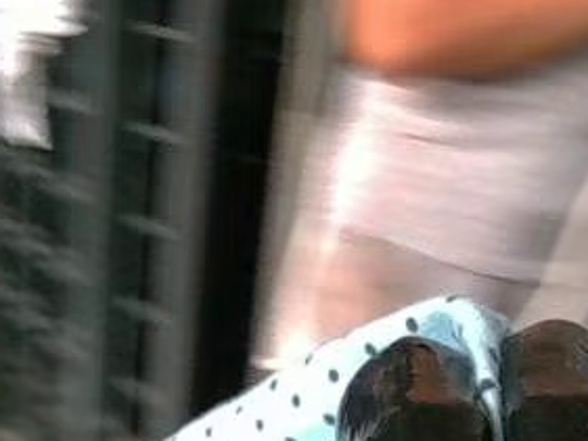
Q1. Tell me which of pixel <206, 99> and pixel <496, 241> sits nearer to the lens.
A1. pixel <496, 241>

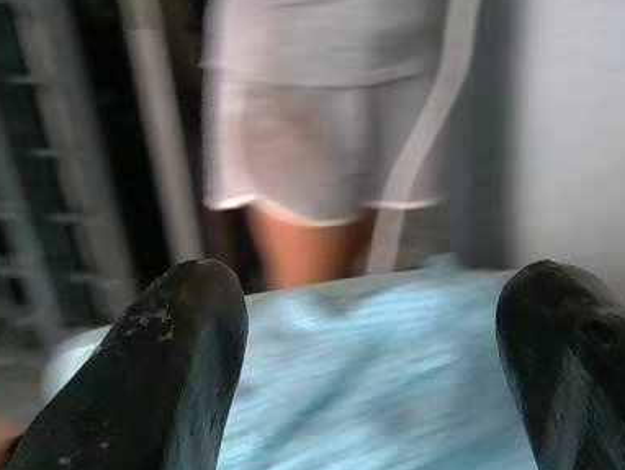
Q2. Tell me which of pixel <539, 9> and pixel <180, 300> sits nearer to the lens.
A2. pixel <180, 300>

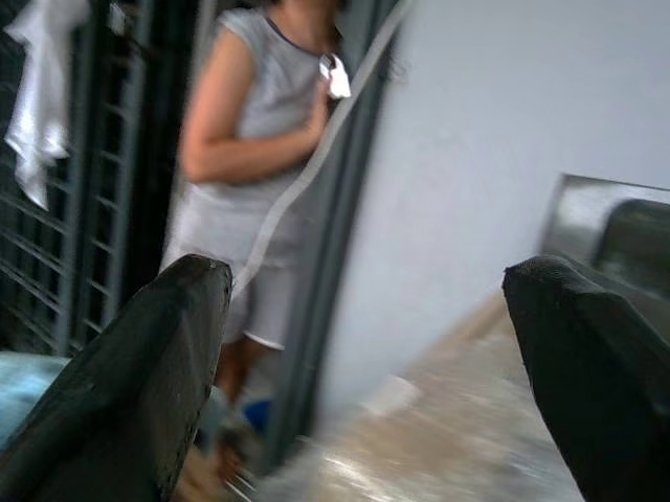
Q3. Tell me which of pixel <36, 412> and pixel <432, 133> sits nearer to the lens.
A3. pixel <36, 412>

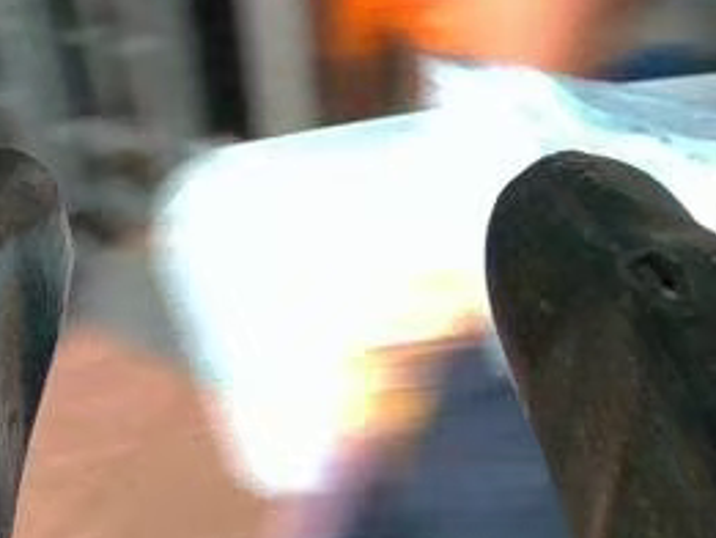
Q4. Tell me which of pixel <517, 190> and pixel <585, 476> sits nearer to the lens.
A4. pixel <585, 476>

